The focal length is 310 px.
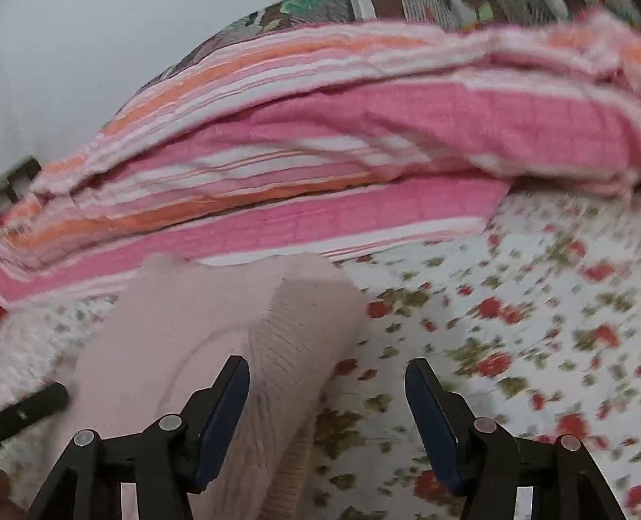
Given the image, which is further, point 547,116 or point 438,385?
point 547,116

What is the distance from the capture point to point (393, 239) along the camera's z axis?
0.259 metres

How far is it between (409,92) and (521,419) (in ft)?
0.849

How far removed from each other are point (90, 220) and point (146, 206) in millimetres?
137

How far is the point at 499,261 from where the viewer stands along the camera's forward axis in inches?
8.27

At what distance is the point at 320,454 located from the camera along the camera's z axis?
133 millimetres

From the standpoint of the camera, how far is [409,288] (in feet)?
0.711

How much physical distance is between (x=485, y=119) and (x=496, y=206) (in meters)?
0.086

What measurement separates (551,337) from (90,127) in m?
1.039

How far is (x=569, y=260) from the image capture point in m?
0.185

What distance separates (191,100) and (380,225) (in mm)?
247

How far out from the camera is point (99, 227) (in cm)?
39.7

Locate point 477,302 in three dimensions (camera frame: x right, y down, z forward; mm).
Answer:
(104, 27, 186)

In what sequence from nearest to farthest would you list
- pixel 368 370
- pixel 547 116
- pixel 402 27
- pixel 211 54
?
pixel 368 370
pixel 547 116
pixel 402 27
pixel 211 54

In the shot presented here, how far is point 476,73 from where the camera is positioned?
228 millimetres

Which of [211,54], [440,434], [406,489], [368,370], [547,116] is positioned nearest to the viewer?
[440,434]

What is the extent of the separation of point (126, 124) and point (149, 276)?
0.799 feet

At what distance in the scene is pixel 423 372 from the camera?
97 millimetres

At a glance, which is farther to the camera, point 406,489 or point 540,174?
point 540,174

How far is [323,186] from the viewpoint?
31.7 cm

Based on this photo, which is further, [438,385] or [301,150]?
[301,150]

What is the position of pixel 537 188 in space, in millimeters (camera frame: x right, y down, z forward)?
(242, -85, 282)

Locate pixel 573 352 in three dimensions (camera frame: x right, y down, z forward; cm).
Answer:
(14.4, 4.9, 12.8)
